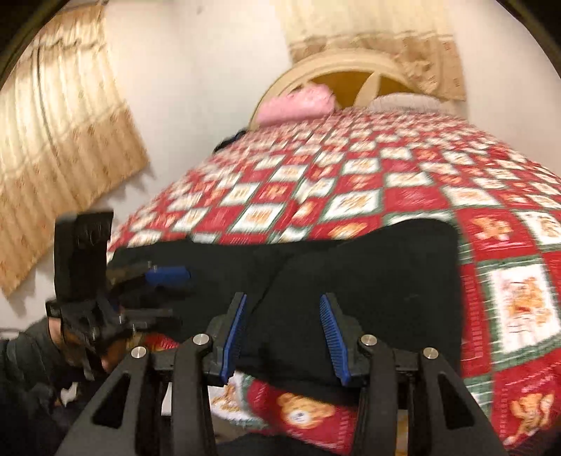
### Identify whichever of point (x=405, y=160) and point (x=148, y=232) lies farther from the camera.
Point (x=148, y=232)

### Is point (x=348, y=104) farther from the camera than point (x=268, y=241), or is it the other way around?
Point (x=348, y=104)

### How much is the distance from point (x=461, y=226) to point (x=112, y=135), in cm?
Around 184.0 cm

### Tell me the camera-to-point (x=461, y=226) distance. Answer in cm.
Around 16.8 cm

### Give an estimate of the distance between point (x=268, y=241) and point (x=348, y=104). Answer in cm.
Around 169.9 cm

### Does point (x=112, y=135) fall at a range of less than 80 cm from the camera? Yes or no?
No

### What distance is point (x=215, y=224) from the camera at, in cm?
Around 40.8 cm

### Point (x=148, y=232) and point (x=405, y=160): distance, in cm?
Around 66.1 cm

